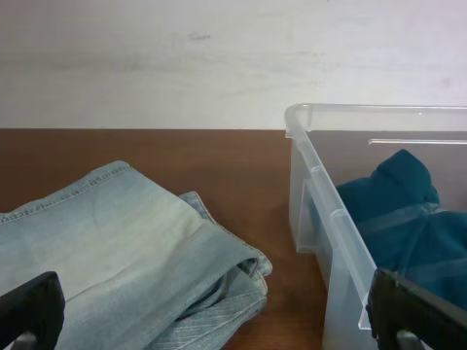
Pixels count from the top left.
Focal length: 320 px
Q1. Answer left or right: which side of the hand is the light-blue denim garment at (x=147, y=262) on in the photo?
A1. left

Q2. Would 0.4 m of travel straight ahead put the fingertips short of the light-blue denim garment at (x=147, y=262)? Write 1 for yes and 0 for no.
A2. 0

